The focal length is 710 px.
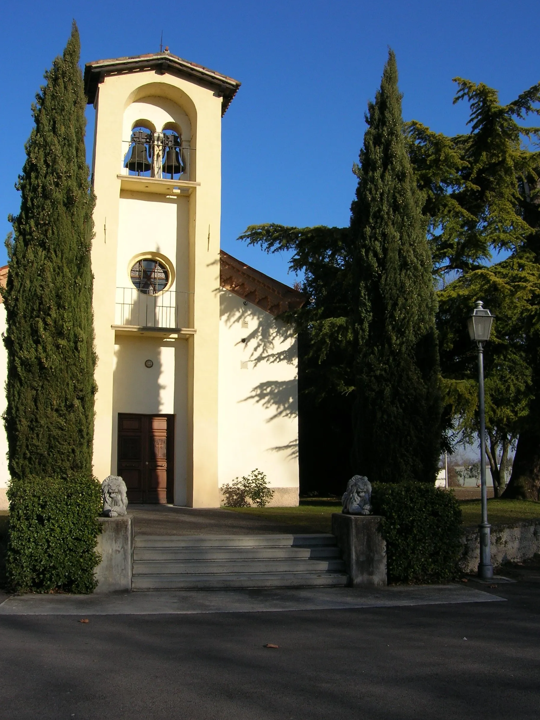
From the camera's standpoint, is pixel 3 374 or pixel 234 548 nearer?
pixel 234 548

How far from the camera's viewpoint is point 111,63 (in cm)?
1796

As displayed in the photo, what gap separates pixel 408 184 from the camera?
12179 mm

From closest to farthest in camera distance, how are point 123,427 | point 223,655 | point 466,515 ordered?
point 223,655 → point 466,515 → point 123,427

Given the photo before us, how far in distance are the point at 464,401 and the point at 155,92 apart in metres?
11.4

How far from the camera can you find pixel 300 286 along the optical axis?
1584 inches

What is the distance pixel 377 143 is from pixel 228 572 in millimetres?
7602

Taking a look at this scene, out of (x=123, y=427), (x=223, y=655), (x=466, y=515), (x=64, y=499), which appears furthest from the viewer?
(x=123, y=427)

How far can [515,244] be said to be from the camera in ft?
60.5

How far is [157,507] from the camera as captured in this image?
17.7 m

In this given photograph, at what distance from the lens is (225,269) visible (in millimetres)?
19170

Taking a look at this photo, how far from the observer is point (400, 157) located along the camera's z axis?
40.2 feet

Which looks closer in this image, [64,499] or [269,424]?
[64,499]

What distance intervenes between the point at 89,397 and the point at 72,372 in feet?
1.62

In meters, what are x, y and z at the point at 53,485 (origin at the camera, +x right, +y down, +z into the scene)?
(-2.98, 1.73, 9.77)

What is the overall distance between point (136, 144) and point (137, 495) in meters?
9.11

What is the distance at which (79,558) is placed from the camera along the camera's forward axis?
9480mm

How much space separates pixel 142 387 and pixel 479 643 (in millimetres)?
12909

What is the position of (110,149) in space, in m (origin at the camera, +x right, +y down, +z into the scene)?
(-4.04, -5.34, 18.03)

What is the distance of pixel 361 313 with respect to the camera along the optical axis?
1183 centimetres

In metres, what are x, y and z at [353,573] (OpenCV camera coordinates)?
(1.20, 3.06, 10.18)

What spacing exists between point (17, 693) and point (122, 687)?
779mm

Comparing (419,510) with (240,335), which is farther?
(240,335)
